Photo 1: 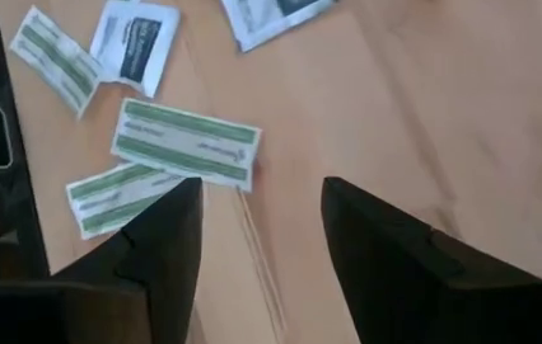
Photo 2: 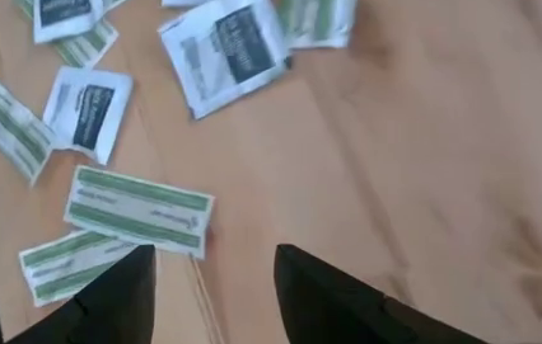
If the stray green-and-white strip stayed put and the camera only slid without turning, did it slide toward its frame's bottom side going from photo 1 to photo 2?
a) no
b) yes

a)

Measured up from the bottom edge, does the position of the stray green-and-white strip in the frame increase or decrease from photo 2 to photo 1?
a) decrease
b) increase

b)

